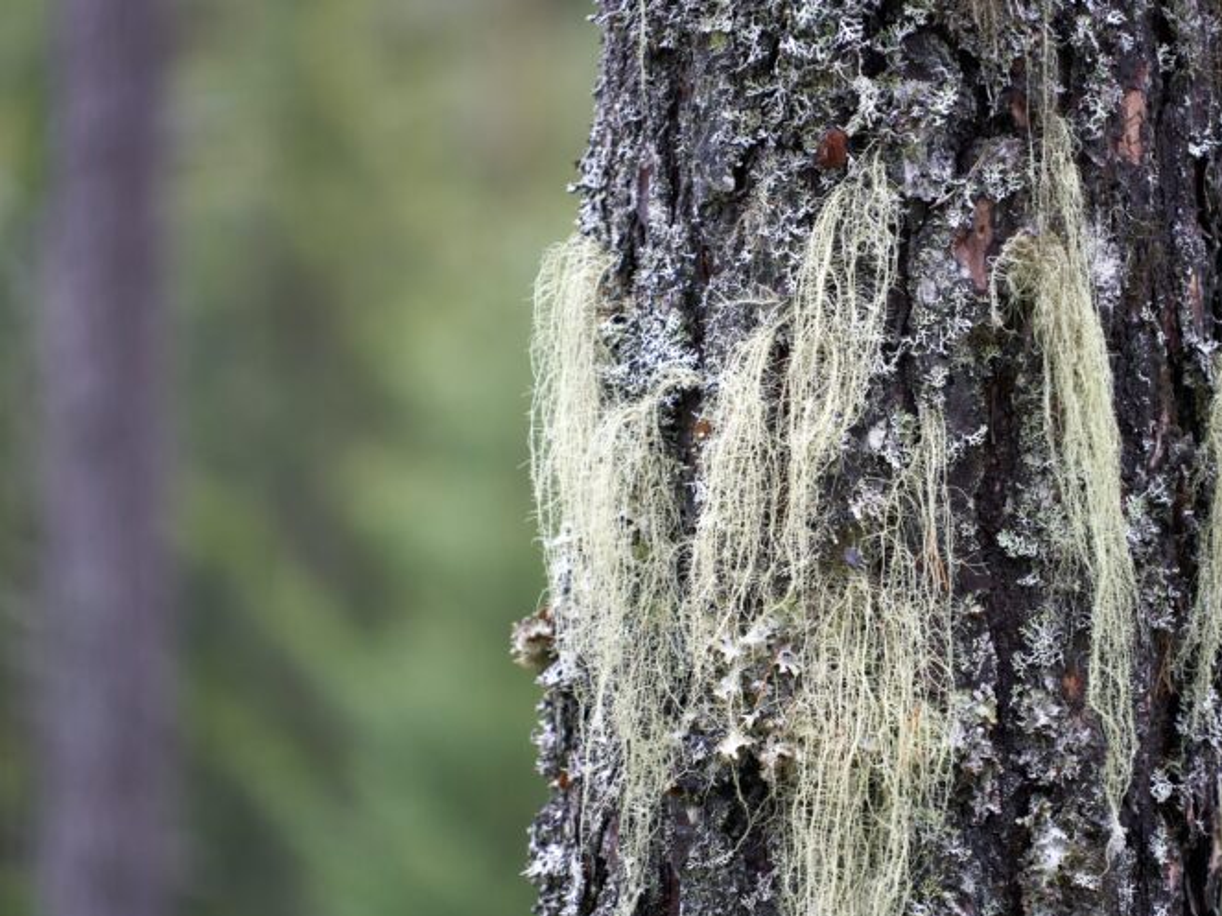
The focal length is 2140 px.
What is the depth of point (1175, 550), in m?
0.835
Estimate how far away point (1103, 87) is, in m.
0.811
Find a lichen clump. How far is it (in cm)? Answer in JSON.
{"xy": [1081, 435], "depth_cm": 79.9}
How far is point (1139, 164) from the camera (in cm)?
82.0
